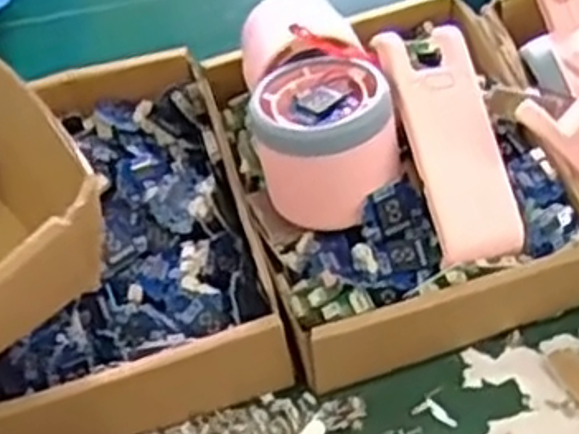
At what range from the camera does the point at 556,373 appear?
1.460ft

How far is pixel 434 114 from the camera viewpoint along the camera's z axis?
1.415 feet

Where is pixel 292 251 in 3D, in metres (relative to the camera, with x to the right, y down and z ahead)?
(0.002, 0.015, 0.453)

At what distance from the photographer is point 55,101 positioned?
513 mm

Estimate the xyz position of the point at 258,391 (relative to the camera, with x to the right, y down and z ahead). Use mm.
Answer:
(-13, 76, 455)

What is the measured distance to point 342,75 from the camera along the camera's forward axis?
44.2 cm

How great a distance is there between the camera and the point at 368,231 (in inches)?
17.03

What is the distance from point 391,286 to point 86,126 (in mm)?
171

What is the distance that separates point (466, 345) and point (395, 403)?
0.04 m

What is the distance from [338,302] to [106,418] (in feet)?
0.35

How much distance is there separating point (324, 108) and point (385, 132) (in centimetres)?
2.7

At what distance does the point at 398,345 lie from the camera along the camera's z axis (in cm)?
45.4

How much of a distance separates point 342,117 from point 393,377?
117 millimetres

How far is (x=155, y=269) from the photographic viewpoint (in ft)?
1.55

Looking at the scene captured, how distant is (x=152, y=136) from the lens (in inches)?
19.66

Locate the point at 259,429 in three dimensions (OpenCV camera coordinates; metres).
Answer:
(-0.012, 0.090, 0.443)

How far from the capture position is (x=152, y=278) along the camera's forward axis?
0.47 meters
